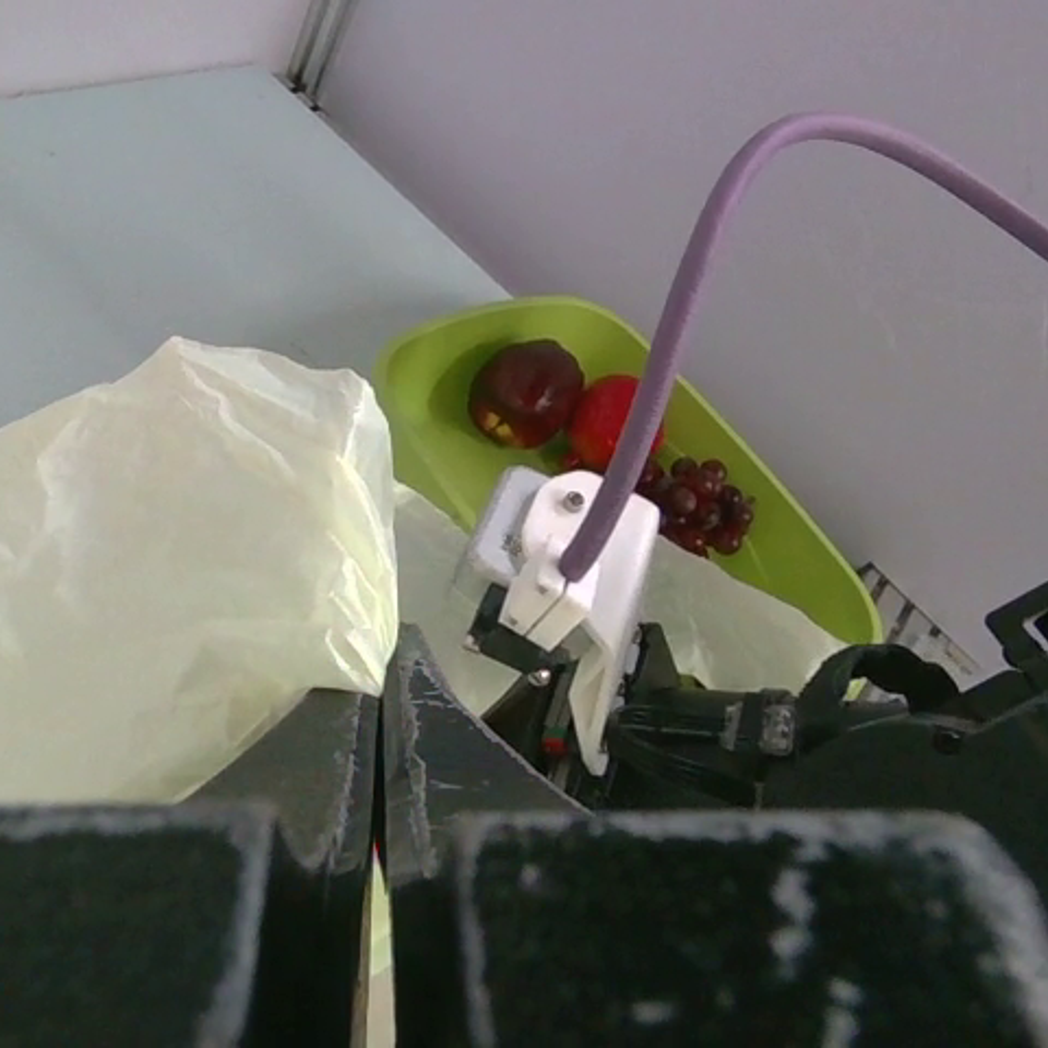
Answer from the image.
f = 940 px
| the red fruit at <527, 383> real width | 8.5 centimeters. |
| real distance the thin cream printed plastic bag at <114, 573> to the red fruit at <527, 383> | 54.4 centimeters. |
